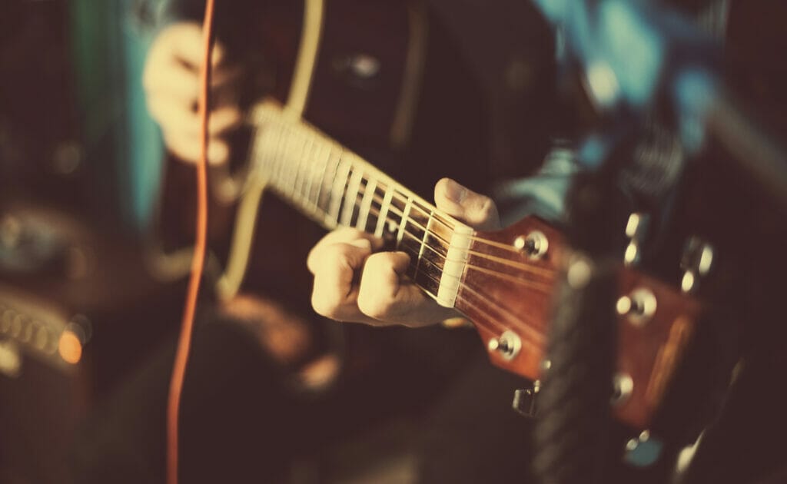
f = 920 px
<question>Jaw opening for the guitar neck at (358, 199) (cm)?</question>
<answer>4.6 cm</answer>
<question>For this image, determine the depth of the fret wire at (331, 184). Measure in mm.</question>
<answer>619 mm</answer>
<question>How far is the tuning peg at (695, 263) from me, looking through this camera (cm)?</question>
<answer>50.0 cm</answer>
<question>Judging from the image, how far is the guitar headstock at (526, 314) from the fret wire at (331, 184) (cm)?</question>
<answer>17.7 cm</answer>
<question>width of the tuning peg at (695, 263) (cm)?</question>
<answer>1.7 cm</answer>
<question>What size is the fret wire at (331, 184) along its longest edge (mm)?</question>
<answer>54 mm</answer>
